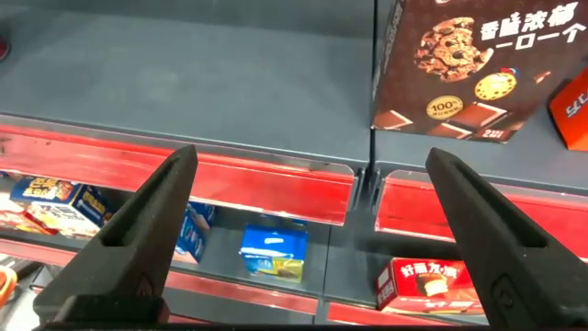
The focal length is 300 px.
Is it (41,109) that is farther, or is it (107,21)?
(107,21)

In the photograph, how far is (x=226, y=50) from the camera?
0.27m

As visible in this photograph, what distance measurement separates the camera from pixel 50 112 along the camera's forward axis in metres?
0.23

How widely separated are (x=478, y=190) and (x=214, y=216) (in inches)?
22.52

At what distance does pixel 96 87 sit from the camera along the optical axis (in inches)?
9.51

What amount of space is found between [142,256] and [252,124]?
0.15 m

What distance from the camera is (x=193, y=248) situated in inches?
21.23

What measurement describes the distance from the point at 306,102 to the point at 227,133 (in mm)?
64

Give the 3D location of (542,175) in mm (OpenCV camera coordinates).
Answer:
(157, 6, 187)

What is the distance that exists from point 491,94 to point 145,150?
225mm

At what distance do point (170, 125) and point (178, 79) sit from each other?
0.05 meters

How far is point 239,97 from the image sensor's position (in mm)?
232

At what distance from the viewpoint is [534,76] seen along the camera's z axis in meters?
0.16

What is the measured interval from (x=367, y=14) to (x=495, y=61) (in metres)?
0.17

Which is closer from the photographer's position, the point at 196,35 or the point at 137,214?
the point at 137,214

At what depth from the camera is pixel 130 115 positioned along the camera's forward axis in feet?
0.73

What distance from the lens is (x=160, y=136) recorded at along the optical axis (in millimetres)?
213

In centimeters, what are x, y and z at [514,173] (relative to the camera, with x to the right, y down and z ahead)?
(14.1, 0.5, 18.8)

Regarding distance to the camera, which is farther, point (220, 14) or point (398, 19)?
point (220, 14)

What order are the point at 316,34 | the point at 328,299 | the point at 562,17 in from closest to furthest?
the point at 562,17
the point at 316,34
the point at 328,299

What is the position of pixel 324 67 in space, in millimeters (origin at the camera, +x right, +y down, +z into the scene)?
(27, -82, 249)

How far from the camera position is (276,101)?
22.9 cm

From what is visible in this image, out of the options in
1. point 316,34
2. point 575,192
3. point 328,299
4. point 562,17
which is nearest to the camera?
point 562,17
